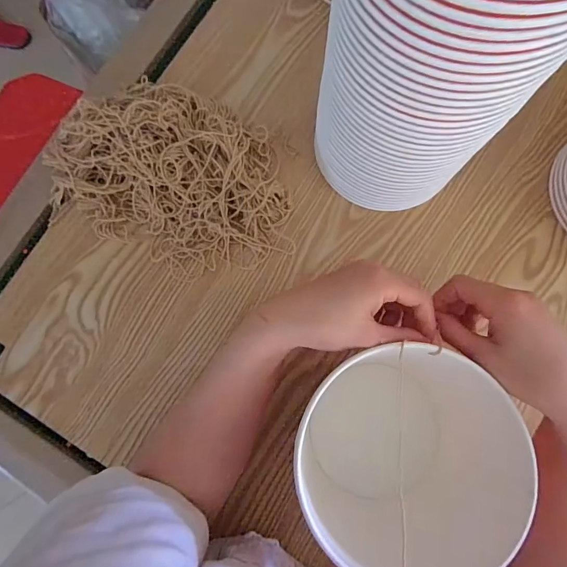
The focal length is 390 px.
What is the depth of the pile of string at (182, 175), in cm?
41.3
